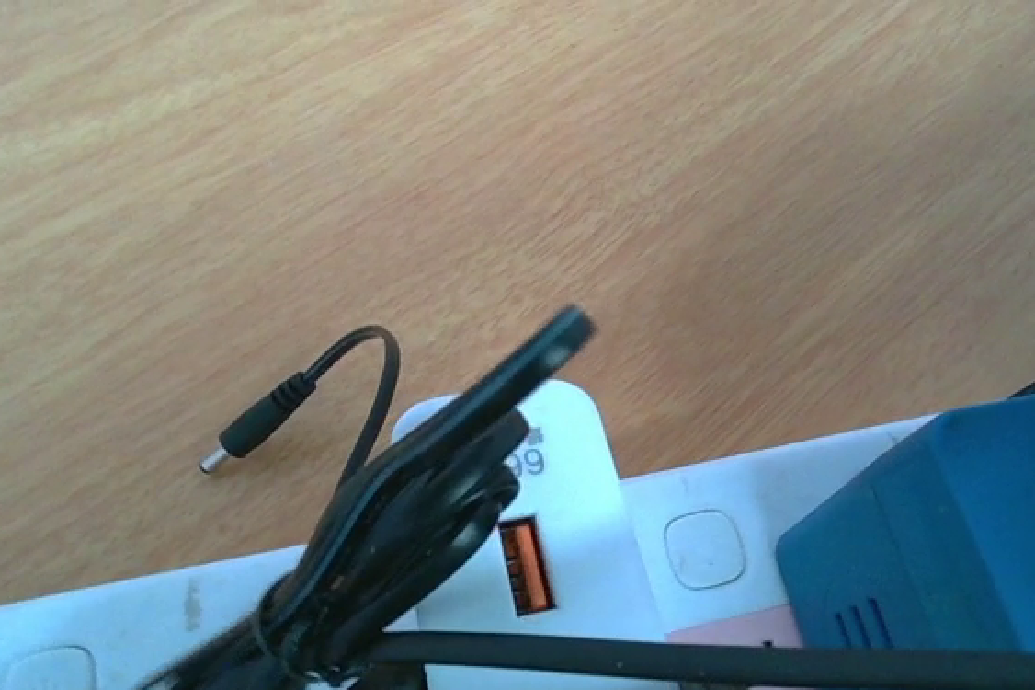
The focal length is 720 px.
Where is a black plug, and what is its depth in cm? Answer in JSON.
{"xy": [252, 427], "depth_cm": 17.3}
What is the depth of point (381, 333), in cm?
19.2
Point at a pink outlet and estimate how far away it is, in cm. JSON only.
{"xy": [771, 626], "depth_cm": 13.8}
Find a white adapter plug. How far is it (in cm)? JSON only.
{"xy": [559, 571], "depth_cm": 8.9}
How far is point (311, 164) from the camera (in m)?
0.21
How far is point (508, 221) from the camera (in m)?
0.21
